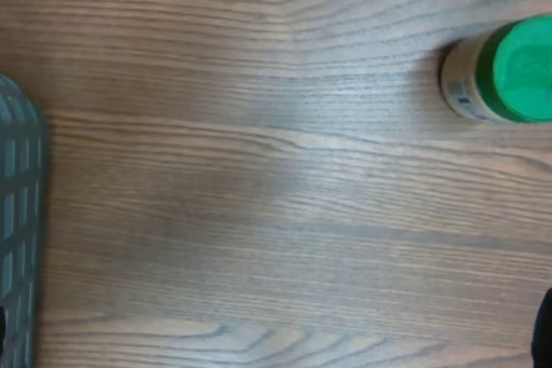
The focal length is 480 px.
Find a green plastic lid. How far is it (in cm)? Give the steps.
Location: (537, 62)
Opposite edges: (537, 16), (537, 121)
Span in the image = 121 - 16 = 105 px
Real span ≈ 6.4 cm
Distance from the camera = focal length × real span / span in the image = 480 × 6.4 / 105 = 29.3 cm
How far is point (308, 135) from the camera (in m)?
0.38
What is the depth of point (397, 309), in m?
0.39
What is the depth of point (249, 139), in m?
0.38
